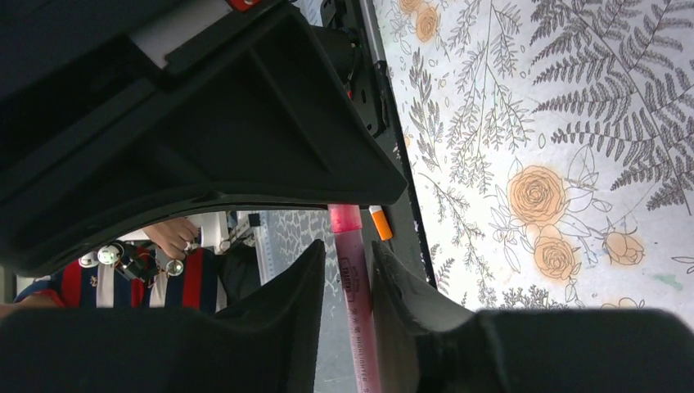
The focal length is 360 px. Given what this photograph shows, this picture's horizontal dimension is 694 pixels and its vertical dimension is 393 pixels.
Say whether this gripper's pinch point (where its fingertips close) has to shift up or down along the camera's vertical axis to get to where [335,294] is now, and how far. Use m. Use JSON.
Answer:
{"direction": "down", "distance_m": 0.112}

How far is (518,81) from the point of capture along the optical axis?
0.775 feet

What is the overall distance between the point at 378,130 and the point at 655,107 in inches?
9.12

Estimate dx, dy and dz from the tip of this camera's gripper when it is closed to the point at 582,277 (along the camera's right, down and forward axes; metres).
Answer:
(0.140, 0.028, 0.061)

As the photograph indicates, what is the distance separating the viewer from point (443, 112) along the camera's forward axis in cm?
29.5

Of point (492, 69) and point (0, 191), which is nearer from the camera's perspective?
point (0, 191)

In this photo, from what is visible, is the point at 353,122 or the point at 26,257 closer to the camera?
the point at 26,257

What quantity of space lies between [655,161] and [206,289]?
107.0 centimetres

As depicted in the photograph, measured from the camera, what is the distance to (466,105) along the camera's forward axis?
0.904 ft

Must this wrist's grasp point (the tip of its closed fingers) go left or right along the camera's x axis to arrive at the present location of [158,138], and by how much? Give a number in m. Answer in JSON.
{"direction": "left", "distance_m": 0.047}

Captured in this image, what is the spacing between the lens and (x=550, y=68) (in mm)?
217

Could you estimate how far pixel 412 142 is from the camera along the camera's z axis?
33.2 cm

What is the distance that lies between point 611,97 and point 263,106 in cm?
18.8

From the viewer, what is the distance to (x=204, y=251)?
1091mm

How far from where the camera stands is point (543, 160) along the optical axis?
226 mm

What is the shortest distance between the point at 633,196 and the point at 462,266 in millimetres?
133

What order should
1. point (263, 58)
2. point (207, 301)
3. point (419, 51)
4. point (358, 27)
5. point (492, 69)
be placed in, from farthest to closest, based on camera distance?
point (207, 301), point (358, 27), point (419, 51), point (492, 69), point (263, 58)

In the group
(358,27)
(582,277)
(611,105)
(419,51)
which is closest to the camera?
(611,105)

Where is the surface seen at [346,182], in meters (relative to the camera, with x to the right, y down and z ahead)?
(-0.001, -0.007, 0.128)

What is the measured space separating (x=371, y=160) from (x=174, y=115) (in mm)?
71

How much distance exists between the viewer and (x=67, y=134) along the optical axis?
0.236 feet

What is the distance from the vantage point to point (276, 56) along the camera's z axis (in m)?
0.12

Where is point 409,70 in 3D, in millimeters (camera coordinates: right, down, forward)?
(55, -121, 329)

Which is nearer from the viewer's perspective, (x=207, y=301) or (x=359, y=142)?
(x=359, y=142)

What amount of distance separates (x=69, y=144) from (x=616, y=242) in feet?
0.79

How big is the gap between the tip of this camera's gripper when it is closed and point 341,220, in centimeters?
1.6

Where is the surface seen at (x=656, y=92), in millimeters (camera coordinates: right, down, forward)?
(152, -53, 174)
